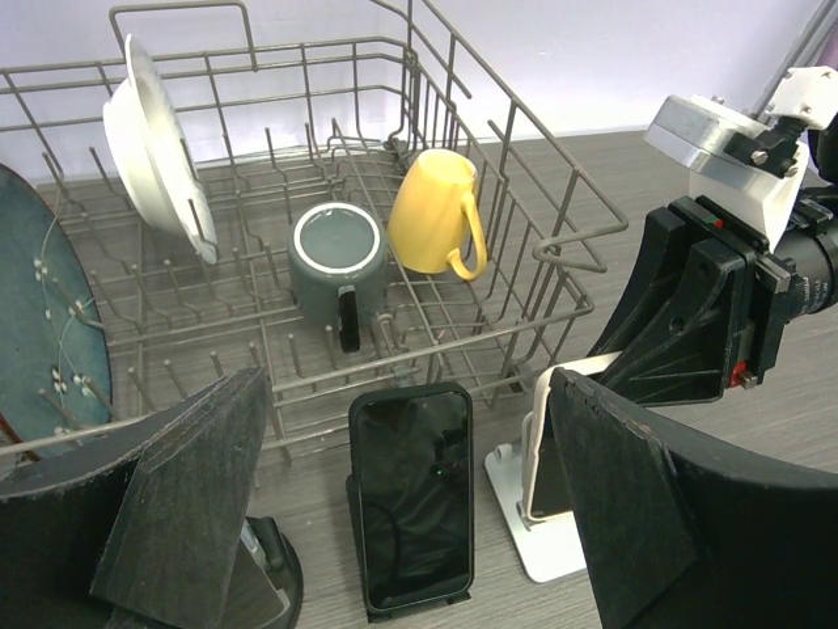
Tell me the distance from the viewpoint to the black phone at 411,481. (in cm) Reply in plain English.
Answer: The estimated depth of the black phone at 411,481 from the camera is 31.1 centimetres.
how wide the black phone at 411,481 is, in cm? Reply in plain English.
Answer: To fit around the black phone at 411,481, the fingers should spread 7.7 centimetres.
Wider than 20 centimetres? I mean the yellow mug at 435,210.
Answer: Nope
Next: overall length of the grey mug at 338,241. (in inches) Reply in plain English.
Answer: The physical length of the grey mug at 338,241 comes to roughly 4.5 inches.
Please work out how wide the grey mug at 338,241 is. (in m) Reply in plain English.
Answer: The grey mug at 338,241 is approximately 0.078 metres in width.
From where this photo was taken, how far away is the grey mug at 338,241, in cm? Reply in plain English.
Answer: The grey mug at 338,241 sits 42.9 centimetres from the camera.
